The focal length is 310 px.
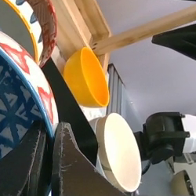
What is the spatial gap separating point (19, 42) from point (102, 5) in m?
0.594

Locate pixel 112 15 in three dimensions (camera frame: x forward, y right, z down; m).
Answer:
(0.805, 0.038, -0.220)

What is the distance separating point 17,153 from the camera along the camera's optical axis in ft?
0.325

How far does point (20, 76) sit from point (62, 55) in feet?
1.554

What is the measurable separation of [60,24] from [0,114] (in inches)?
16.03

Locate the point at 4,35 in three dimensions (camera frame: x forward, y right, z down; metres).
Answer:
(0.129, -0.041, -0.027)

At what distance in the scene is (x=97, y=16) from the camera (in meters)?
0.765

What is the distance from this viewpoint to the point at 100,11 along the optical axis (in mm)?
766

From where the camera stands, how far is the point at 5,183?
7.7cm

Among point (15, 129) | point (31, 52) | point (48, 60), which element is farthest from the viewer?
point (48, 60)

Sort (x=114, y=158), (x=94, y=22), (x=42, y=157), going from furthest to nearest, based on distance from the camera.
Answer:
(x=94, y=22) > (x=114, y=158) > (x=42, y=157)

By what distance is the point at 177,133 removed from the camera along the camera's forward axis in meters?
0.605

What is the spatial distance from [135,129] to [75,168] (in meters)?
0.839

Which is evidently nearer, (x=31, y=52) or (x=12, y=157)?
(x=12, y=157)

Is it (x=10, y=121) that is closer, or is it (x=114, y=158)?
(x=10, y=121)

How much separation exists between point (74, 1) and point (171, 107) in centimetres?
45.6

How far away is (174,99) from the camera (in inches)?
37.66

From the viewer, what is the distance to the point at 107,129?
0.455m

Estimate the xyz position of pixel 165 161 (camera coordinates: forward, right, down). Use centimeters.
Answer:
(113.2, 23.8, 22.6)

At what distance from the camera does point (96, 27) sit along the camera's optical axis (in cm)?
78.2

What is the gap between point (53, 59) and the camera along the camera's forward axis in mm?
544

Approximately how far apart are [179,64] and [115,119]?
461 mm
